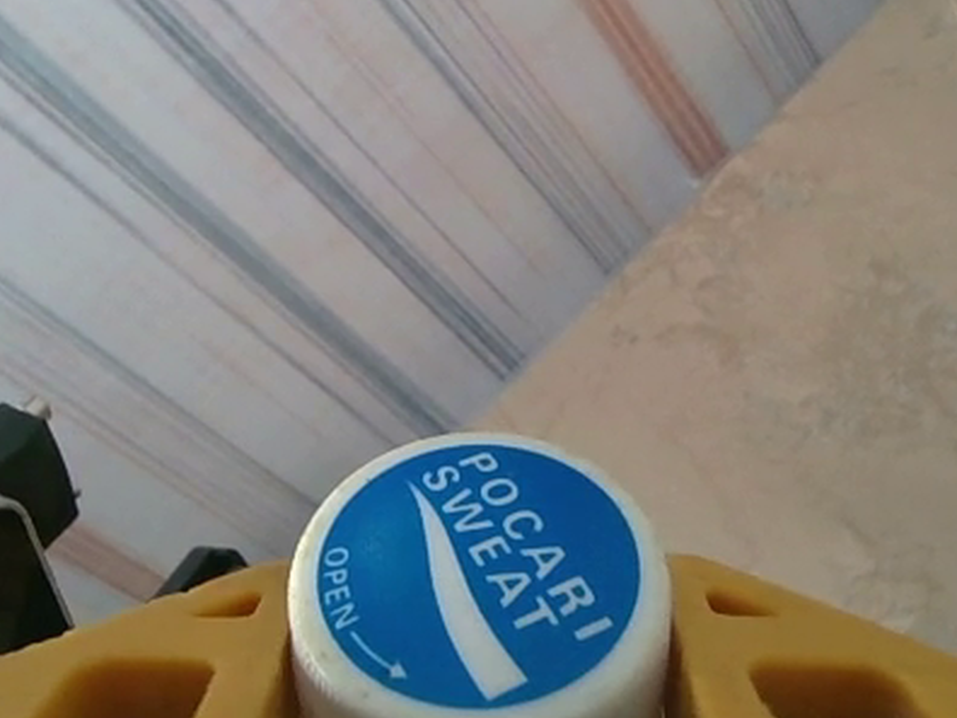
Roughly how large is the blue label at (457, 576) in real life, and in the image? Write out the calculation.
Actual size: about 2.6 cm
Endpoints: (317, 576), (639, 576)
Size in pixels = 639 - 317 = 322 px
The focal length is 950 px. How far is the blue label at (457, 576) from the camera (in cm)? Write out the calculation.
Depth = focal length * actual size / size in pixels = 950 * 2.6 / 322 = 7.7 cm
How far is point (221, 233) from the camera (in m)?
0.61
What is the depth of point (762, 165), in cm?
64.7
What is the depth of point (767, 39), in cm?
72.9
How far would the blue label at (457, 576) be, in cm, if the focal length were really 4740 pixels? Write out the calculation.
Depth = focal length * actual size / size in pixels = 4740 * 2.6 / 322 = 38.3 cm
